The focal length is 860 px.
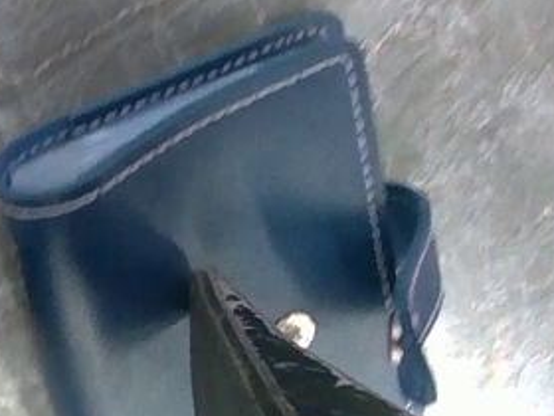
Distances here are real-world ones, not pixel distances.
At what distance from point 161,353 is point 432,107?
0.09 meters

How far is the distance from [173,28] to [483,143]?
88 millimetres

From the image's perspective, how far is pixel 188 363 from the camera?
15.6cm

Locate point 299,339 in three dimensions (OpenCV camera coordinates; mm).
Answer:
(3, 25, 166)

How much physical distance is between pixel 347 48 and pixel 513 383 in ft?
0.42

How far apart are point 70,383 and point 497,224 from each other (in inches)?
4.66

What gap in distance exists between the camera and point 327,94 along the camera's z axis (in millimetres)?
155

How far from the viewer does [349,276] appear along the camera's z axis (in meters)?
0.17

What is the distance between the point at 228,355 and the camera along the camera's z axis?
106 millimetres

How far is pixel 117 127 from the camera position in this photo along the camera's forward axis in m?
0.14

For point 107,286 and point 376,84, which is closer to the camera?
point 107,286

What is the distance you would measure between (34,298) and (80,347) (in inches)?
0.46

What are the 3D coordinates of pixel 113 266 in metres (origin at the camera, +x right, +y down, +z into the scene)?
(-0.027, 0.010, 0.137)

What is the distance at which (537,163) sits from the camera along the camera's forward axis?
223 mm

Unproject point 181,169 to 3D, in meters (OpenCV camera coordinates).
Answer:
(-0.016, -0.006, 0.139)

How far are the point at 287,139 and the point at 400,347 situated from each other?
53mm

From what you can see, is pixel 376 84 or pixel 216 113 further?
pixel 376 84

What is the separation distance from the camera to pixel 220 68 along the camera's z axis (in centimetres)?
15.5

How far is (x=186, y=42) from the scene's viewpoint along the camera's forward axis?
155 mm

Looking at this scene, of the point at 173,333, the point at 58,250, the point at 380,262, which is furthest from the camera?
the point at 380,262

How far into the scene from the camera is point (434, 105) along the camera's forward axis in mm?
197

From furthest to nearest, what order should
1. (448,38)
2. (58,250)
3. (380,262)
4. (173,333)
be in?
(448,38), (380,262), (173,333), (58,250)

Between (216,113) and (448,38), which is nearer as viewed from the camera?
(216,113)
